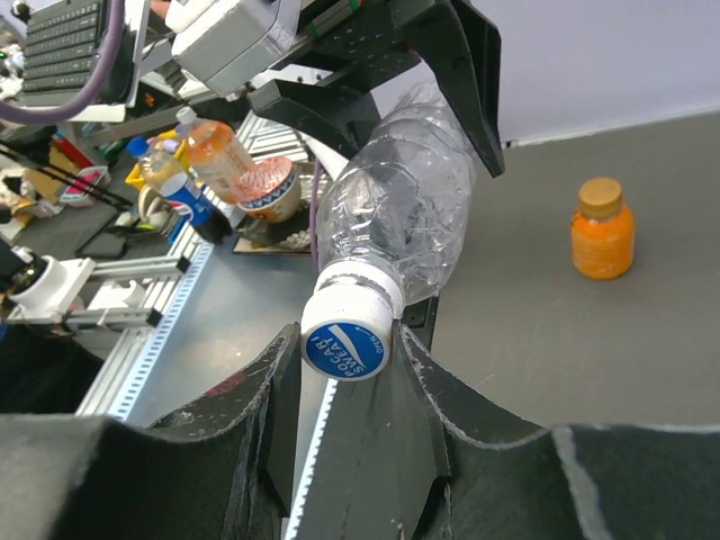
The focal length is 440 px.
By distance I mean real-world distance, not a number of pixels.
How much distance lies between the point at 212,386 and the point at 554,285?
495 millimetres

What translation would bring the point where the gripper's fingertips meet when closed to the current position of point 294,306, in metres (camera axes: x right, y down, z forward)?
(-0.097, 0.030, 0.530)

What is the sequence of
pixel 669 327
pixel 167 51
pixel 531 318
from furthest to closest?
pixel 167 51
pixel 531 318
pixel 669 327

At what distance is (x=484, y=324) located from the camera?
1.770 ft

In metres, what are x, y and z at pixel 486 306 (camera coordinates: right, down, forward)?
(0.159, 0.041, 0.553)

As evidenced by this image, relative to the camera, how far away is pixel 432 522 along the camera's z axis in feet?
0.211

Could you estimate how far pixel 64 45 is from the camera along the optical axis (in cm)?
65.6

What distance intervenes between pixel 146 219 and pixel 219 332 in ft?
6.611

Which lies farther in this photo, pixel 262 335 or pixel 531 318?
pixel 262 335

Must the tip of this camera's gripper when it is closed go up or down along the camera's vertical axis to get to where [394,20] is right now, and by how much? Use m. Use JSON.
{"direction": "up", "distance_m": 0.121}

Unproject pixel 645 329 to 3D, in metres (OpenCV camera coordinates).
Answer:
(0.301, 0.058, 0.461)

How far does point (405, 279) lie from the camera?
0.176m

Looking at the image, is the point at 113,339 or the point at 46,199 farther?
the point at 46,199

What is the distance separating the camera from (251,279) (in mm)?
757

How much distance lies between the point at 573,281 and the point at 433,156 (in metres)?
0.399

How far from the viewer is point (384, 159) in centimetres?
19.6

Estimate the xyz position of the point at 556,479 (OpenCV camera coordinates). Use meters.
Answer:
(0.015, 0.015, 0.032)

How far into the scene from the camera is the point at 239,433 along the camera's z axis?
6.5cm

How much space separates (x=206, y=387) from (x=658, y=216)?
650 millimetres

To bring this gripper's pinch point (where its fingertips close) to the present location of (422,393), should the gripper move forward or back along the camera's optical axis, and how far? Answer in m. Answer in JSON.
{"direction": "back", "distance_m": 0.059}

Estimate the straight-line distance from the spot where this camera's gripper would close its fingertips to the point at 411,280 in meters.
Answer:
0.042

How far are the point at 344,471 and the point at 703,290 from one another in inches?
17.03

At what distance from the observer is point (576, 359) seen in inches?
18.55

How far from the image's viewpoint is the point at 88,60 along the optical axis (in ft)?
1.986

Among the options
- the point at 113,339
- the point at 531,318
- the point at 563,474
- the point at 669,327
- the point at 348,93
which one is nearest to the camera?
the point at 563,474

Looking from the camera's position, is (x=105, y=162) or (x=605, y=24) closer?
(x=605, y=24)

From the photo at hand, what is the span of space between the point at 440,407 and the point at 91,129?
3.884m
